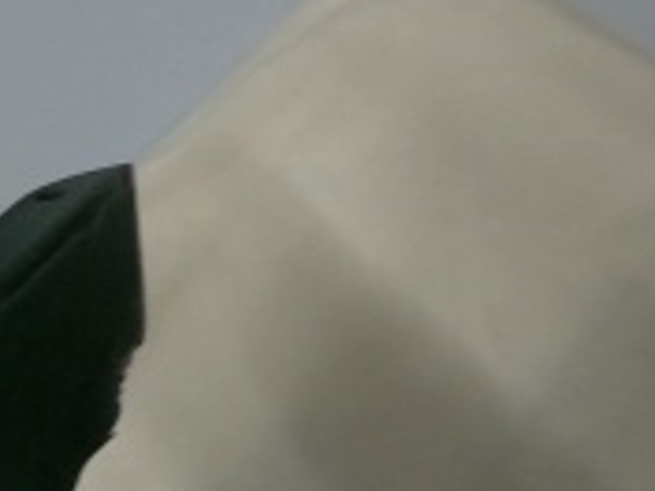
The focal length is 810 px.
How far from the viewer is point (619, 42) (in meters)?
0.159

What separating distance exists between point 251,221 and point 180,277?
0.017 metres

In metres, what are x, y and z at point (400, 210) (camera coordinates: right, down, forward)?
(0.014, -0.007, 0.156)

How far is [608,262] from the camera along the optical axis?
0.143m

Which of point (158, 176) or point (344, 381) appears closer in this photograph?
point (344, 381)

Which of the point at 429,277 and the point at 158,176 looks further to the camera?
the point at 158,176

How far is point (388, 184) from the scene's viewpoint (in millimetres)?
158

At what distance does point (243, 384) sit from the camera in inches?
5.89

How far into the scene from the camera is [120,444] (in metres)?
0.151

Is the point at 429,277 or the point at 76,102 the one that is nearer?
the point at 429,277

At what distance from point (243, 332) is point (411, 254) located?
1.34 inches

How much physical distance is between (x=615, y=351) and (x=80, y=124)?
0.120 metres

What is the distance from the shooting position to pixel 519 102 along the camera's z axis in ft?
0.520

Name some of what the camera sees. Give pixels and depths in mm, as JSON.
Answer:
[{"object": "cloth", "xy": [496, 373], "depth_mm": 140}]

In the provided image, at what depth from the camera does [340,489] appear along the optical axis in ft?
0.456

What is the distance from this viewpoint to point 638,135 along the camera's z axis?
0.150 meters

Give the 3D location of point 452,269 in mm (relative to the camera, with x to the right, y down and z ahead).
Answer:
(23, 4, 149)

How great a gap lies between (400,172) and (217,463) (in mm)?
63
